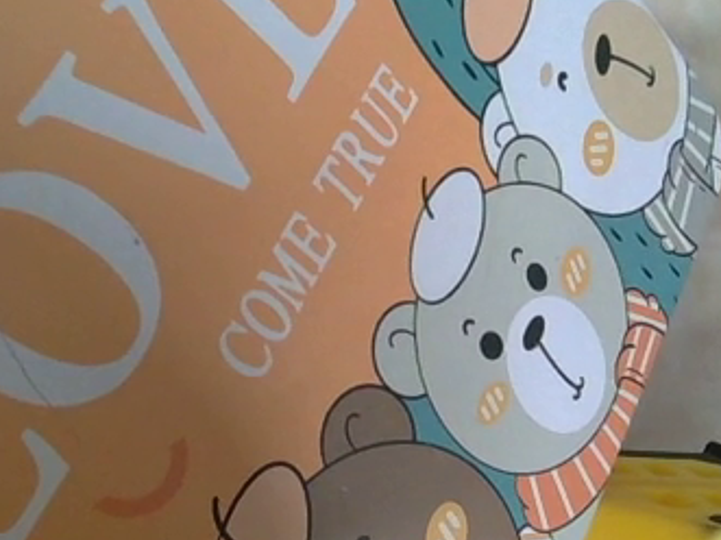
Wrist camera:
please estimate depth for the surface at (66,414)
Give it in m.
Maybe 0.09 m.

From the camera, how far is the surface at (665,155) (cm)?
Estimated at 15 cm.

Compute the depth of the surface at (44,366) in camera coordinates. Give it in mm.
Close to 85 mm.

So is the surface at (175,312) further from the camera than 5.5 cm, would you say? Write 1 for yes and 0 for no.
1

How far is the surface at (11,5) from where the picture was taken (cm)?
The surface at (11,5) sits about 9 cm away.

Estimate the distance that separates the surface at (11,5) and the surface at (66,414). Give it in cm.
Just about 4 cm.

